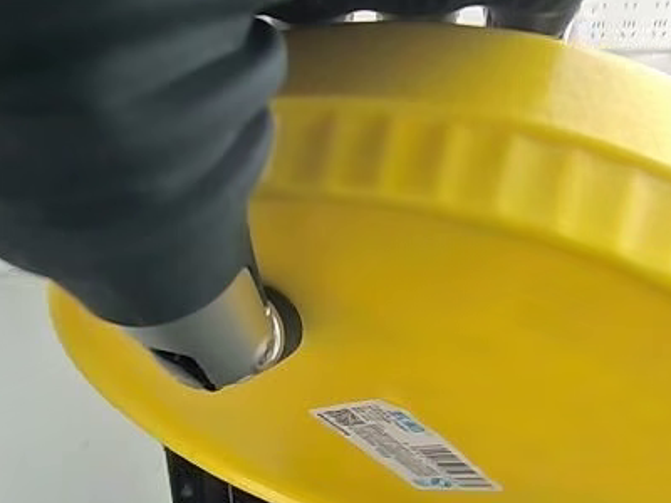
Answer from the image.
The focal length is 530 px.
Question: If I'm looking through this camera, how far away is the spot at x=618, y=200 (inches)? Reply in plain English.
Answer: Close to 2.7 in.

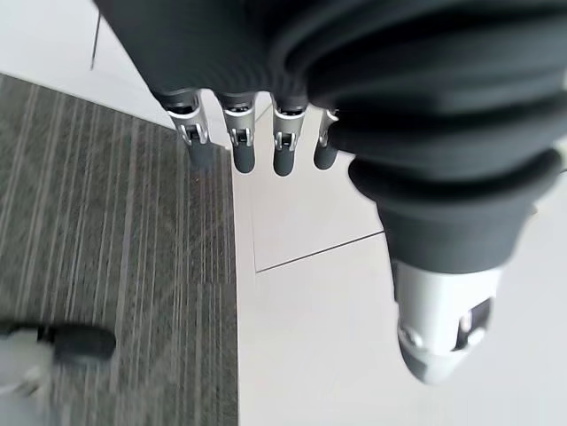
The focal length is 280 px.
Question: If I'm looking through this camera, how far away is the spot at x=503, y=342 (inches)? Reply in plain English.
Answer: Close to 11.0 in.

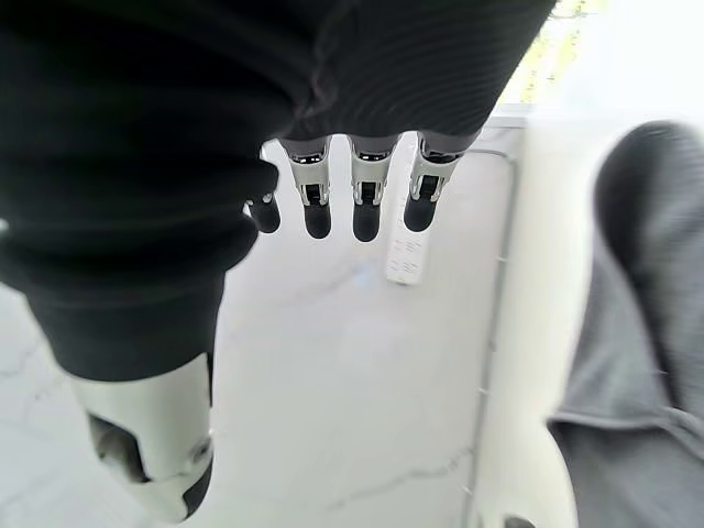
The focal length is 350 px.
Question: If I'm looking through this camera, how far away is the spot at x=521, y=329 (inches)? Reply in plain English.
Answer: Close to 22.2 in.

